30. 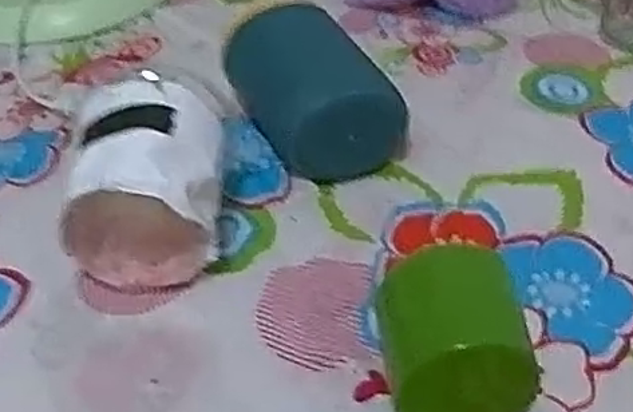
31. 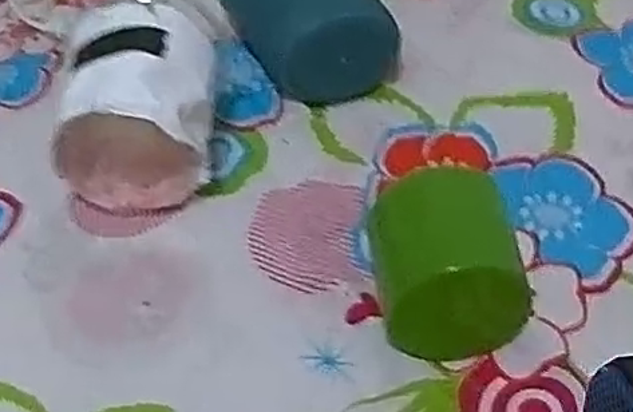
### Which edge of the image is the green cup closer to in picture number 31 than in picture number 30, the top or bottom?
top

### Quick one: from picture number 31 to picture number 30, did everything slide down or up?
down

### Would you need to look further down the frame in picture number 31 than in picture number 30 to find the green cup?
no

